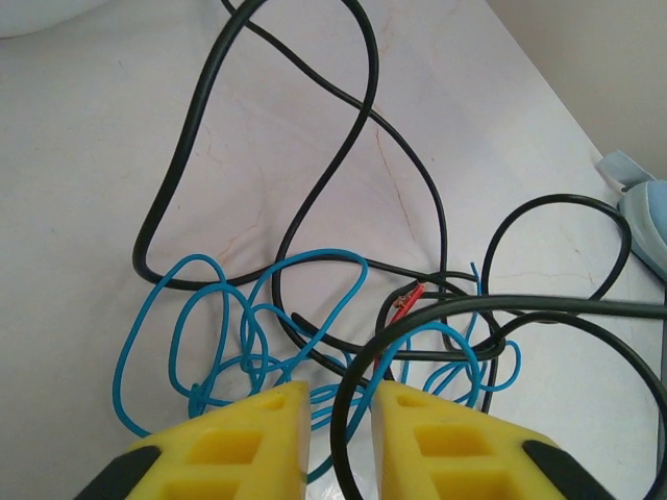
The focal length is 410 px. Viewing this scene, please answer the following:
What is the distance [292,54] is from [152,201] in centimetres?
11.5

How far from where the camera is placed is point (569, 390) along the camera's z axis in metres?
0.234

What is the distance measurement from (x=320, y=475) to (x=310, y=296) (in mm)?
63

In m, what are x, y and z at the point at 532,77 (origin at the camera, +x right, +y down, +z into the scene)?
(0.193, -0.168, 0.397)

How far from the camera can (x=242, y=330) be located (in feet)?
0.462

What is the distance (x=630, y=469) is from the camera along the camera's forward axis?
0.236m

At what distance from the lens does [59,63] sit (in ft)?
0.465

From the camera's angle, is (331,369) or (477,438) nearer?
(477,438)

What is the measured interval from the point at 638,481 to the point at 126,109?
1.068 ft

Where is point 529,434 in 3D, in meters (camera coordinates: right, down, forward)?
(0.031, 0.030, 0.065)

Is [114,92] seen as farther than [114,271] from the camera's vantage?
Yes

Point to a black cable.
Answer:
(193,116)

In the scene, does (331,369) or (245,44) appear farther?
(245,44)

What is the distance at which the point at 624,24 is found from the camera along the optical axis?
414 millimetres

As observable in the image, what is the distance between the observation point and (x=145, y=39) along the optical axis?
0.165 meters

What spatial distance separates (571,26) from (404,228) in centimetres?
39.2

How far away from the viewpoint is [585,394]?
24.1cm

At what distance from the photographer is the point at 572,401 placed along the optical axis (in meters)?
0.232
